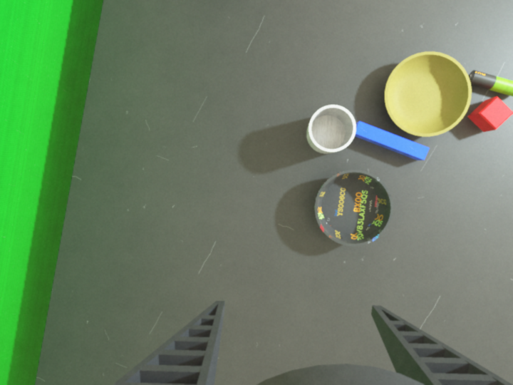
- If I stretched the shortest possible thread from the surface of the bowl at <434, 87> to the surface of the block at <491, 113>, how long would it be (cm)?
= 1.1
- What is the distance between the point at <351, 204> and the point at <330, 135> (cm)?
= 8.0
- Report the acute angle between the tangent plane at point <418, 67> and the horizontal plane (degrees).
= 40
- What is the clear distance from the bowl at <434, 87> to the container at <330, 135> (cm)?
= 4.2
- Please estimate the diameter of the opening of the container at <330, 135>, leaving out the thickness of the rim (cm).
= 4.1
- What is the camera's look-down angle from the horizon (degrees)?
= 84
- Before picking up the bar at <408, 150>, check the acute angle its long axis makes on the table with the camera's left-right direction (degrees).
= 22
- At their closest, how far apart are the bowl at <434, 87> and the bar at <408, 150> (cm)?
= 0.7
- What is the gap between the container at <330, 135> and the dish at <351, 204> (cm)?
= 2.2
